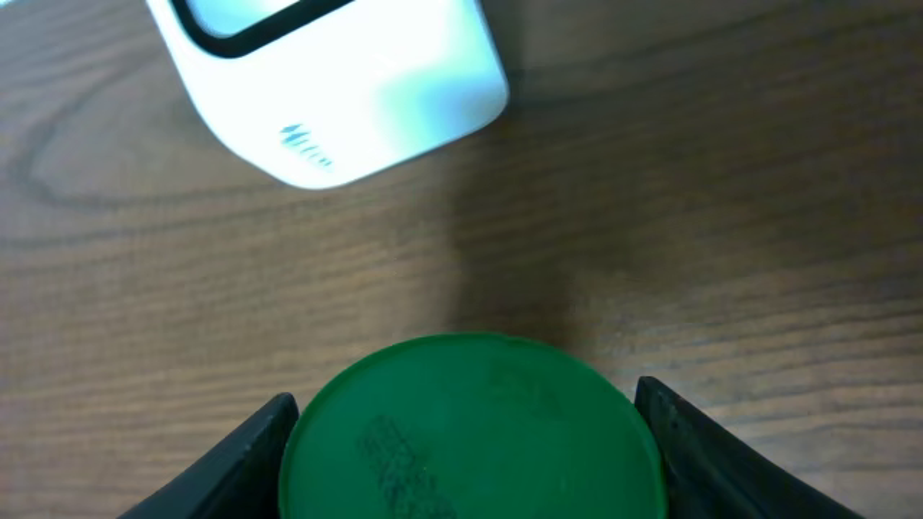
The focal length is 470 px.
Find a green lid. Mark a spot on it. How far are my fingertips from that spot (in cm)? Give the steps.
Where the fingertips would meet: at (456, 429), depth ≈ 9.5 cm
Green lid: at (469, 426), depth ≈ 7.1 cm
Ahead = object depth - fingertip depth = 7.1 - 9.5 = -2.4 cm
Right of the fingertips ≈ 0.2 cm
Down from the fingertips ≈ -0.9 cm
Straight-line distance = sqrt(ahead^2 + right^2 + down^2) = sqrt((-2.4)^2 + 0.2^2 + (-0.9)^2) = 2.6 cm
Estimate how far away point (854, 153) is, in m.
0.14
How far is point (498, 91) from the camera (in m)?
0.15
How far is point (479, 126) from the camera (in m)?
0.17
